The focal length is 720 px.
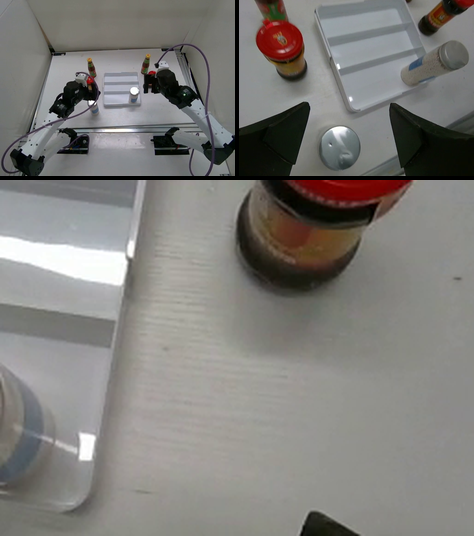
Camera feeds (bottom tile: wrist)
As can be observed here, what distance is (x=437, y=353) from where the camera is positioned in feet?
1.384

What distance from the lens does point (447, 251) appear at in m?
0.434

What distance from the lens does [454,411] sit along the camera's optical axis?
0.417 metres

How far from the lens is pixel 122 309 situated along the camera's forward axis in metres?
0.388

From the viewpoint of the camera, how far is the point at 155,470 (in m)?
0.394

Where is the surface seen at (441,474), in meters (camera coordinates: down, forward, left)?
(0.064, 0.409, -0.109)

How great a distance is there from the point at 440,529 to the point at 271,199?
0.661 ft

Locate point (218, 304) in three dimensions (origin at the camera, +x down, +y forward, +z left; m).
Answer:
(-0.029, 0.416, 0.012)

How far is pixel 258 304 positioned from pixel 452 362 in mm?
110

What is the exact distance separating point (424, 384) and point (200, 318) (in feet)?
0.419

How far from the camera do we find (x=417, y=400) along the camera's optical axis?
416 mm

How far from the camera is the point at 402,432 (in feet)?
1.350

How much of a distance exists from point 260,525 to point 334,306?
5.05 inches

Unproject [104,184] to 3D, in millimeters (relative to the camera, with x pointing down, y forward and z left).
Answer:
(-97, 415, 76)

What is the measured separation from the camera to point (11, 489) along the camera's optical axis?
0.377 meters

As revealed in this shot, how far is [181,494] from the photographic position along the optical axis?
39.3cm
